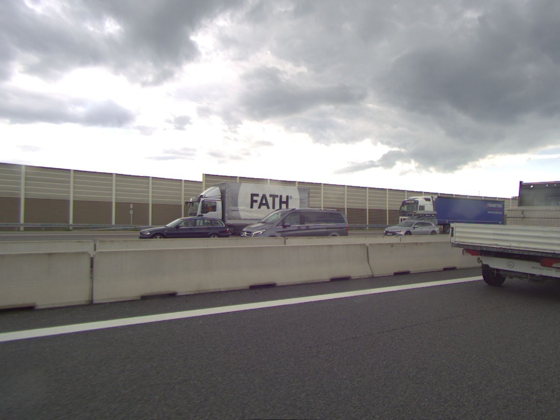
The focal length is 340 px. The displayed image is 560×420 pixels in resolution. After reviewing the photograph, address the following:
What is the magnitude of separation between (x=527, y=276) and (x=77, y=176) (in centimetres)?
3984

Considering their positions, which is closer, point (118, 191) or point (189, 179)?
point (118, 191)

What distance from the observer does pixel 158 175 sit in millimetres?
41480

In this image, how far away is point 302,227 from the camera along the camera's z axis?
15.0 m

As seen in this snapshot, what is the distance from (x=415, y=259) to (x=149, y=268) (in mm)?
4706

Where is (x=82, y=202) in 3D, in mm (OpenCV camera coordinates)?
(-20602, -748, 36161)

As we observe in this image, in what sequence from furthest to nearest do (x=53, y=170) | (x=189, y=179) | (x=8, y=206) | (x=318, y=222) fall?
(x=189, y=179), (x=53, y=170), (x=8, y=206), (x=318, y=222)

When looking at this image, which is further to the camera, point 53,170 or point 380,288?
point 53,170

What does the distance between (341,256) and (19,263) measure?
6.13m

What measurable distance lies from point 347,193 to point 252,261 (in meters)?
42.4

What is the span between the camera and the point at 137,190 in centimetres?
3987

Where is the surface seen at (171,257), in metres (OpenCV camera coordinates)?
(-1.96, 0.83, 6.23)

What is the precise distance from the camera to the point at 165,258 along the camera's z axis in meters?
6.15

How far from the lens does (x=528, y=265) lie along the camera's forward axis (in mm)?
5287

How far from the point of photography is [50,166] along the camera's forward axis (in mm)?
34559

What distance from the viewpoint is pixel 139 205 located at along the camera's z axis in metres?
39.8

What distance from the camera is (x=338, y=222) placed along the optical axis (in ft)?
52.8

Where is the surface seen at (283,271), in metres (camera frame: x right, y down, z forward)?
(0.07, 1.25, 7.29)

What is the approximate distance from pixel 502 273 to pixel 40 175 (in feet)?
130

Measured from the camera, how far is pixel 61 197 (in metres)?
35.0

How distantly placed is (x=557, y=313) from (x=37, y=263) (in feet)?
26.5

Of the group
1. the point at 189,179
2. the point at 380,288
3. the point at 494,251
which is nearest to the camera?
the point at 494,251
